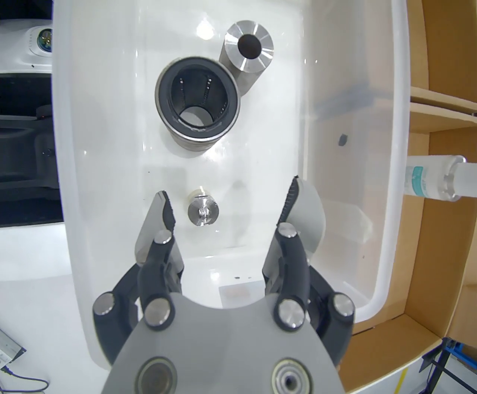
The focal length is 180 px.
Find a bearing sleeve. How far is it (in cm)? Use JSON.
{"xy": [197, 102], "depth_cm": 15.9}
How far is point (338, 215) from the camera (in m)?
0.158
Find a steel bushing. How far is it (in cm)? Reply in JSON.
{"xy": [249, 49], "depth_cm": 13.0}
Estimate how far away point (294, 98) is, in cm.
19.1
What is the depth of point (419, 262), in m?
0.259
